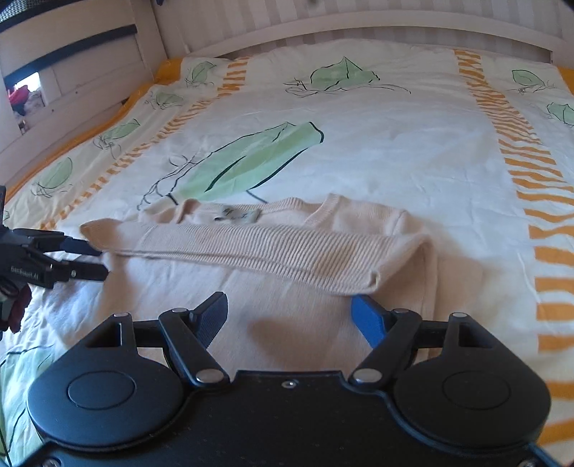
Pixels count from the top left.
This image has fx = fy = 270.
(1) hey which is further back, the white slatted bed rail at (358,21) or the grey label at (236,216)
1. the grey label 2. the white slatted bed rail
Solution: 2
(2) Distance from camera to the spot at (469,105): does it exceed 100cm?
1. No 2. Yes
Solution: 1
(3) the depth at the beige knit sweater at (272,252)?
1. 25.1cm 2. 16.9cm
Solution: 2
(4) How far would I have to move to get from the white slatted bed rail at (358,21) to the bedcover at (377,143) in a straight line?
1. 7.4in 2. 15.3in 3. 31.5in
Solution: 3
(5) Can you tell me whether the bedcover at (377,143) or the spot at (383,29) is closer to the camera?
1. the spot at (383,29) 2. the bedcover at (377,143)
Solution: 2
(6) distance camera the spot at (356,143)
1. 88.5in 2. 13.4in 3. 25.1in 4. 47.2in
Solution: 2
